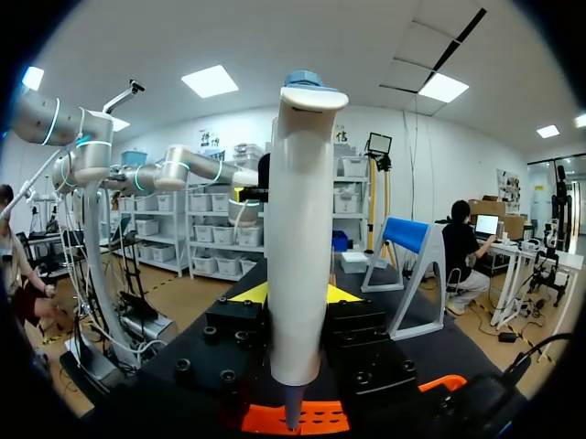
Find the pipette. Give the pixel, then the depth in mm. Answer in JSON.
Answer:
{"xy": [298, 238], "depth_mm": 82}

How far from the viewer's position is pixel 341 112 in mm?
2587

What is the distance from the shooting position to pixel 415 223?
405mm

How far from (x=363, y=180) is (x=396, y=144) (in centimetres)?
108.6

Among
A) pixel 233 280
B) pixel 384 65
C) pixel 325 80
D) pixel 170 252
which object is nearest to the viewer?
pixel 384 65

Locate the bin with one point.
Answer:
(321, 419)

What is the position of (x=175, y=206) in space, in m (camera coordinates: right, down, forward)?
(-1.695, -0.100, 2.323)

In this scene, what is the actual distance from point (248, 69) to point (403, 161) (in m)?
2.465

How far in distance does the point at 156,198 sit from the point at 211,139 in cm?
138.0

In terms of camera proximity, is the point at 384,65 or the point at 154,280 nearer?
the point at 384,65

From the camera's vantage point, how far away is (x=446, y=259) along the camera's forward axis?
1.311 metres

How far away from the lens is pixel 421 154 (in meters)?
2.484

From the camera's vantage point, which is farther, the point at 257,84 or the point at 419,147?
the point at 419,147

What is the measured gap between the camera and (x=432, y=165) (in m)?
2.471

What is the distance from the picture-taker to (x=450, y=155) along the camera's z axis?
2416 millimetres

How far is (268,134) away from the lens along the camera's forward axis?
8.903 feet

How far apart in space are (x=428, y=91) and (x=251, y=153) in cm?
254.9

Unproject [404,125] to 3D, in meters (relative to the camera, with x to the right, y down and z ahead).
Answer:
(1.701, -1.387, 2.486)

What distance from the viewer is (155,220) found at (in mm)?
2744
